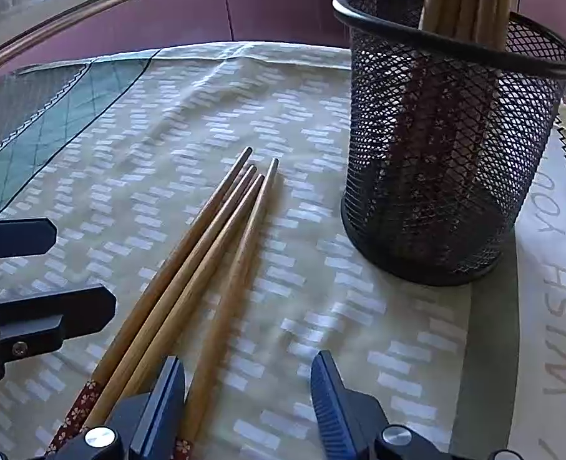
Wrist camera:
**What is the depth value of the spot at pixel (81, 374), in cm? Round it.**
Around 13 centimeters.

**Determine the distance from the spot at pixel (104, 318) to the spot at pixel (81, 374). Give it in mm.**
Around 31 millimeters.

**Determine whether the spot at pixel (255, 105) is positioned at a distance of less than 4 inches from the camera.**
No.

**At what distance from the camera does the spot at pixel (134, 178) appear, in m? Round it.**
Around 0.21 meters.

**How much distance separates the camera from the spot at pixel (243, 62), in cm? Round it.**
Around 28 centimeters.

